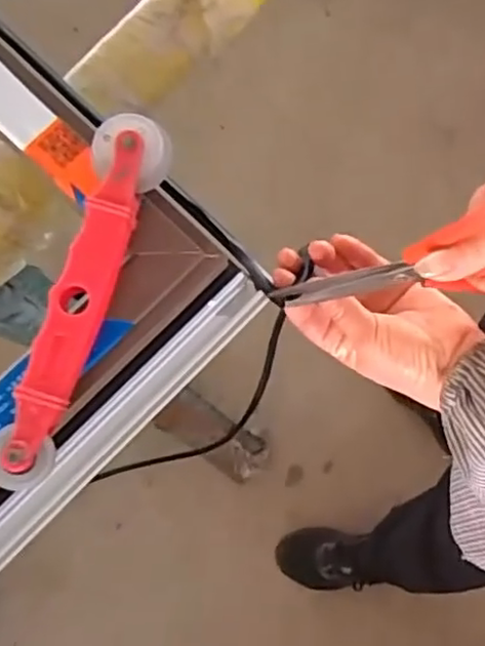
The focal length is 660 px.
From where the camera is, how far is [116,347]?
35.7cm

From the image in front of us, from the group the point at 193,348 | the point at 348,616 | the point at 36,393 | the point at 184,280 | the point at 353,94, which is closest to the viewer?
the point at 36,393

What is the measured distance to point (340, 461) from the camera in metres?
1.262

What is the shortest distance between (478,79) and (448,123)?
0.424 ft

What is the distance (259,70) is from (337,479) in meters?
0.867

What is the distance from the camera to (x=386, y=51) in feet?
4.946

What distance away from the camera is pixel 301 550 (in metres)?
1.174

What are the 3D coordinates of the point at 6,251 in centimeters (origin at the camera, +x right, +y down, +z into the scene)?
(-15.8, -4.8, 45.4)

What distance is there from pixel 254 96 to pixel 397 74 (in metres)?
0.348

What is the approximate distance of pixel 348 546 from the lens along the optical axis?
1.126 metres

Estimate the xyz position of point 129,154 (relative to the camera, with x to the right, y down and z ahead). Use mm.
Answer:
(-59, -88, 352)

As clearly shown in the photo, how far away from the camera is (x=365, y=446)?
1265 mm

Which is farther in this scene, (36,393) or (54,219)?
(54,219)

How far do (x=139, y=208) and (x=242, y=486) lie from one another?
94.7cm

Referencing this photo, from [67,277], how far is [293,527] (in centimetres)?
100.8

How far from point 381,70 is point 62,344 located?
4.488 ft

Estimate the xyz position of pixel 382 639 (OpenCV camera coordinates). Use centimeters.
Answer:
(27.5, 62.1, 128.0)

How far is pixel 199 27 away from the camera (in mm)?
483

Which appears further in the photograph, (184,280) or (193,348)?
(193,348)

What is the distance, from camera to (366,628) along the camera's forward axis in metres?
1.296

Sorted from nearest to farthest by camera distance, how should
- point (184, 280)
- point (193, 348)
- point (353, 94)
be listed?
point (184, 280) < point (193, 348) < point (353, 94)

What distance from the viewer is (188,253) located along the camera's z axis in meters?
0.362

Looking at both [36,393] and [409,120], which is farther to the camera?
[409,120]
